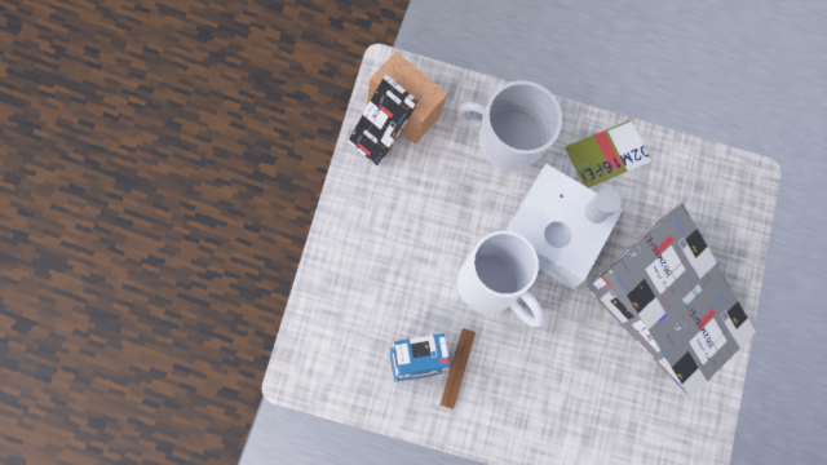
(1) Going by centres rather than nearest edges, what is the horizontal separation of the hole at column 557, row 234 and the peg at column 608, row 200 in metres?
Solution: about 0.050 m
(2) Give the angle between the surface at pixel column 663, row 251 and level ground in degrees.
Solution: about 30°
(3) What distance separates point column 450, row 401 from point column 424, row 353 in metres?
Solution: about 0.087 m
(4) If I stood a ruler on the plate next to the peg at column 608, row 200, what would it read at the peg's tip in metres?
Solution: about 0.044 m
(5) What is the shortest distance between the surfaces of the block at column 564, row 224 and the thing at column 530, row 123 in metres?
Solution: about 0.011 m
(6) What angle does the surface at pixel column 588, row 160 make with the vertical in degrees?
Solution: about 90°
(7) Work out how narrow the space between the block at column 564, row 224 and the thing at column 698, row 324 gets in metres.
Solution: about 0.012 m
